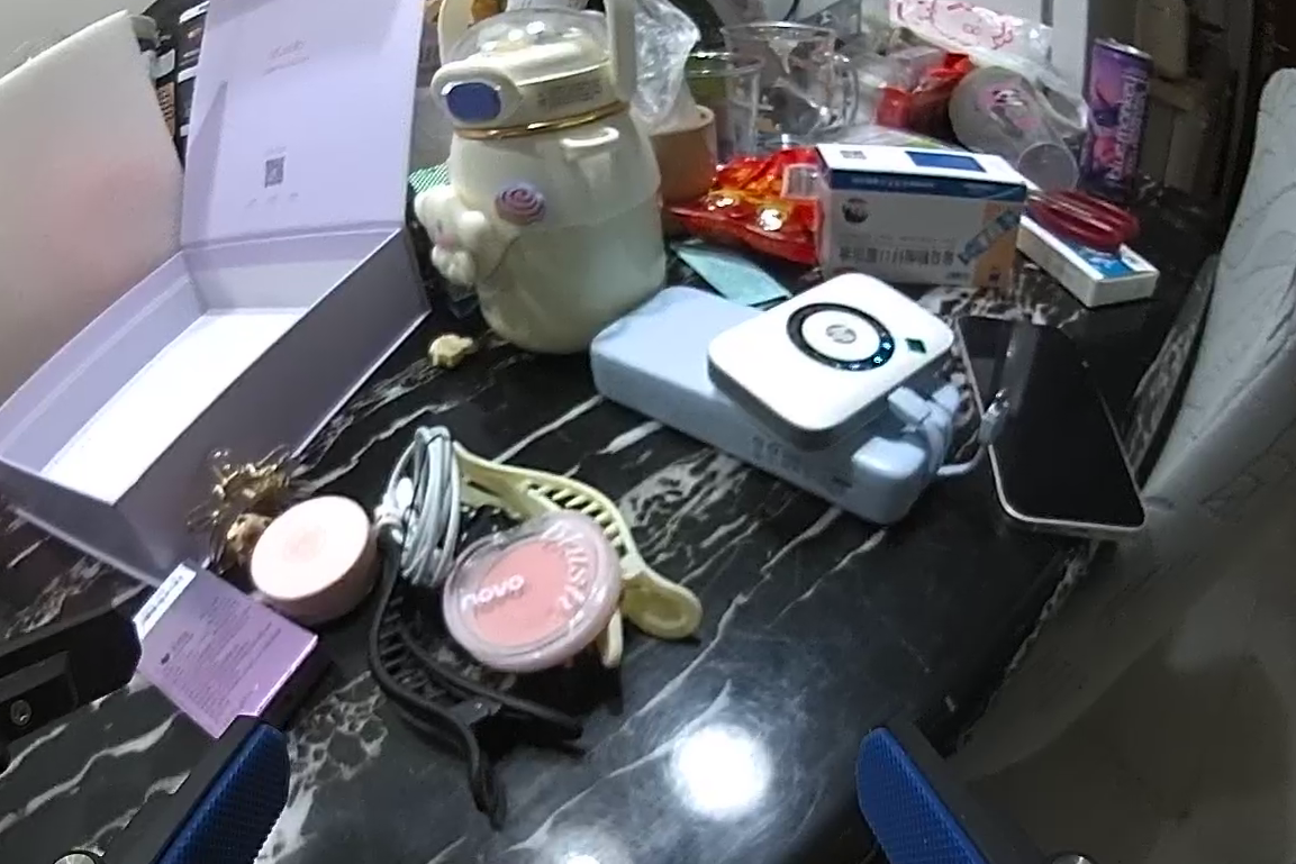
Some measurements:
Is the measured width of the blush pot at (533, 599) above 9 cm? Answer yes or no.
no
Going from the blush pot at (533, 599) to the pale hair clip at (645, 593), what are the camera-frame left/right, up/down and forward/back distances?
3.5 cm to the right; 0.0 cm up; 1.3 cm forward
